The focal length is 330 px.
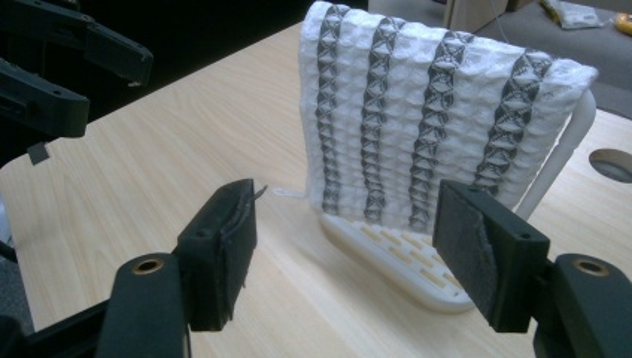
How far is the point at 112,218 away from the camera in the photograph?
1.168ft

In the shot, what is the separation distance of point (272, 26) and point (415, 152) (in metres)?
1.275

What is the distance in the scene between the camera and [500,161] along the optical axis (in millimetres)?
155

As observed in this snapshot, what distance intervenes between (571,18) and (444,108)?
2.187 meters

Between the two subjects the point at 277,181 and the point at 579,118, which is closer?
the point at 579,118

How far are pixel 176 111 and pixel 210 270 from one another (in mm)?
465

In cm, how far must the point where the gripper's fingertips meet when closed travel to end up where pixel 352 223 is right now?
19.6

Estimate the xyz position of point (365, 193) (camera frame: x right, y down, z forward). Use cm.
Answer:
(3.7, 1.1, 24.0)

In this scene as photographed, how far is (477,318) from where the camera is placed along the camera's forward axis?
251mm

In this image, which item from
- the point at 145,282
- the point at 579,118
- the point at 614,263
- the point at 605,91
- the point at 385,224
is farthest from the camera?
the point at 605,91

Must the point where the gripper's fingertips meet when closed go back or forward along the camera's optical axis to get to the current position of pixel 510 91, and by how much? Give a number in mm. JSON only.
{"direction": "forward", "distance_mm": 21}

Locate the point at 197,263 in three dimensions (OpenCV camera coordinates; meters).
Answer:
(-0.024, 0.018, 0.067)

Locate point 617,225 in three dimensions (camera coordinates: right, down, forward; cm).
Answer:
(27.2, 4.3, 29.0)

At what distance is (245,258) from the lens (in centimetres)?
8.4

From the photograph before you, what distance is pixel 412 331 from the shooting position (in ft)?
0.820

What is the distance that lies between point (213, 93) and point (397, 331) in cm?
41.6

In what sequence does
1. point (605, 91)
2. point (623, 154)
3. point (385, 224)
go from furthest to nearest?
point (605, 91)
point (623, 154)
point (385, 224)

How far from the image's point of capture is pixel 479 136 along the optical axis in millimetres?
153

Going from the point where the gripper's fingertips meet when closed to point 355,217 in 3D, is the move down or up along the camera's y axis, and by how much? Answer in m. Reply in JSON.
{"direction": "down", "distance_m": 0.023}

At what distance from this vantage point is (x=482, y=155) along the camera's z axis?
158 millimetres

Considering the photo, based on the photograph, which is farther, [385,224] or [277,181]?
[277,181]

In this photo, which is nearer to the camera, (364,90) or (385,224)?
(364,90)

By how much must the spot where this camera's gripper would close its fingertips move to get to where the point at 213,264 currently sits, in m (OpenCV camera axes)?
(-0.030, 0.011, -0.045)

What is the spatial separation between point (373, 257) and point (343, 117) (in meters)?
0.132

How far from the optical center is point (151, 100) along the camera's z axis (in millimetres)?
505

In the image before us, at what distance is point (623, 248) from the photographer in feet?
0.904

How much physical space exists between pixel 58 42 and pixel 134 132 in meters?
0.266
